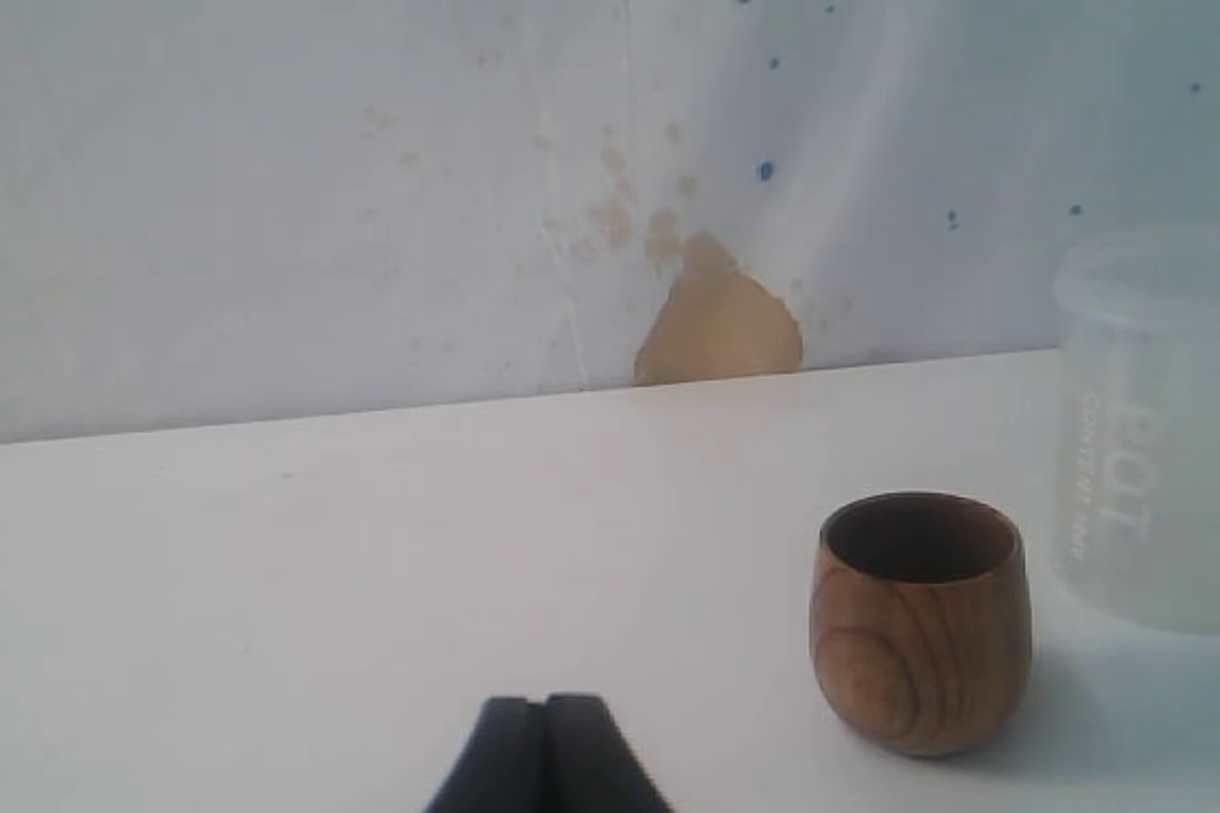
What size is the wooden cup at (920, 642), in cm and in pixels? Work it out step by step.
Actual size ≈ 9.5 cm
Edges: (920, 494), (920, 757)
Size in pixels = 757 - 494 = 263 px
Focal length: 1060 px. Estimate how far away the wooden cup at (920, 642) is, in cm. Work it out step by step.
Distance from the camera = focal length × actual size / size in pixels = 1060 × 9.5 / 263 = 38.3 cm
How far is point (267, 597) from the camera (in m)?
0.539
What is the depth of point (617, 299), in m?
0.682
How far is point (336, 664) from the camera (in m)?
0.481
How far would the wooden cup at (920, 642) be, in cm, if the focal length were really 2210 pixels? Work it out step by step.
Distance from the camera = focal length × actual size / size in pixels = 2210 × 9.5 / 263 = 79.8 cm
